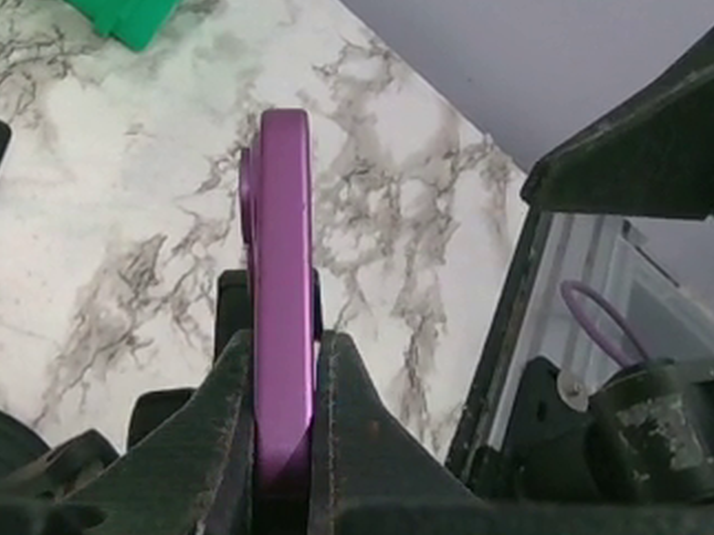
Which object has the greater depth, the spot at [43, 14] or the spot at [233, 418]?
The spot at [43, 14].

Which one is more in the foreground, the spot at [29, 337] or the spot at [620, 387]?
The spot at [29, 337].

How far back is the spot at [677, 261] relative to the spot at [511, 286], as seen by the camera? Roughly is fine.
6 inches.

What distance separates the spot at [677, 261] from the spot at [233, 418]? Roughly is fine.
29 inches.

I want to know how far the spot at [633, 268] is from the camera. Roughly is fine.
29 inches.

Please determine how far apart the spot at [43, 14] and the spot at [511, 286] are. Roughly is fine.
14 inches.

